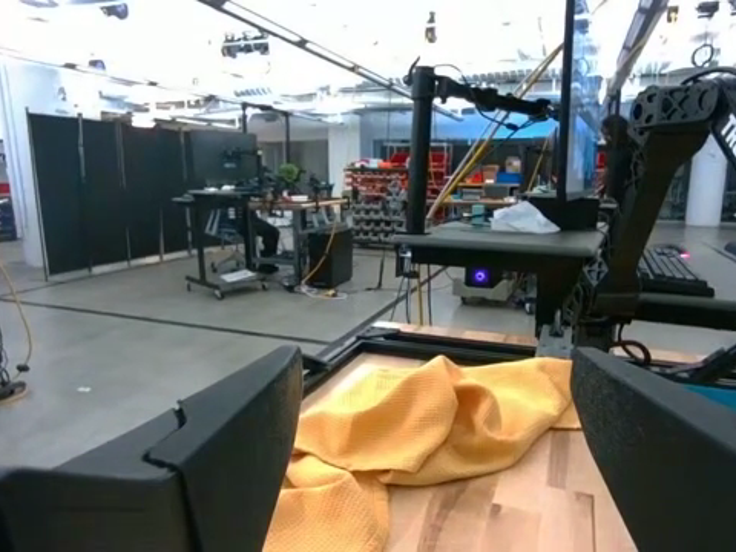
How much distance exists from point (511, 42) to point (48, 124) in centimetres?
412.2

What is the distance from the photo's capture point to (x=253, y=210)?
4.385m

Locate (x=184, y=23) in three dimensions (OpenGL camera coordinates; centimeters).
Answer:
(-179.8, 248.5, -497.9)

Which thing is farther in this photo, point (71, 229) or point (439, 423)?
point (71, 229)

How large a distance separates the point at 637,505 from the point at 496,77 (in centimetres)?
517.5

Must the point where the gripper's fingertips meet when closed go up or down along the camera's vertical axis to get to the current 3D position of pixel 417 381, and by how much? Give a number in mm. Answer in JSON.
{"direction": "down", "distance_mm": 89}

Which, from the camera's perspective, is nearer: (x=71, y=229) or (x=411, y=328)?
(x=411, y=328)

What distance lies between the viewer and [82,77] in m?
4.947

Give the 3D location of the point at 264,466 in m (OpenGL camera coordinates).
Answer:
(-0.017, -0.032, -0.084)

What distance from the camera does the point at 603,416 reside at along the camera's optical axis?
0.089 m

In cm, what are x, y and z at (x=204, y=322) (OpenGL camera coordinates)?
(-112.5, -32.5, -349.5)

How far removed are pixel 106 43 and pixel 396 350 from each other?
17.837ft

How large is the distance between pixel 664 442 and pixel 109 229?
17.319 feet

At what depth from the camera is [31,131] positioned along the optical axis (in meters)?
4.204

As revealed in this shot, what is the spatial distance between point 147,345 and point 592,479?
10.115 feet

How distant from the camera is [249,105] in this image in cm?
528.0

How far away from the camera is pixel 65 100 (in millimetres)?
4857

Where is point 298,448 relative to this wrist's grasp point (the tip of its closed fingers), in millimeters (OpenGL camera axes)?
(-84, -150, -383)

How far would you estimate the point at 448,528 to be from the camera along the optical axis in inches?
16.54

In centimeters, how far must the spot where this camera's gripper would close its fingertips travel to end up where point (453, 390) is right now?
41.6

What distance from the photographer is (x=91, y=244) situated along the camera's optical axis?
182.71 inches

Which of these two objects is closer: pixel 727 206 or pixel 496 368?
pixel 496 368

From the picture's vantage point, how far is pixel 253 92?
5382 mm

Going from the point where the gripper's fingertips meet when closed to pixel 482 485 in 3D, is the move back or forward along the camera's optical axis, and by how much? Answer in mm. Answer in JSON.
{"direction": "forward", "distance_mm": 363}

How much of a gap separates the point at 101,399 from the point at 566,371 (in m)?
2.431

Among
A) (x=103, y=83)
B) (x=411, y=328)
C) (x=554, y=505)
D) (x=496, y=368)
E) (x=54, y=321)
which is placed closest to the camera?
(x=554, y=505)

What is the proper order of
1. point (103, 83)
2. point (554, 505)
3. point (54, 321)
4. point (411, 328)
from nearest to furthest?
point (554, 505) < point (411, 328) < point (54, 321) < point (103, 83)
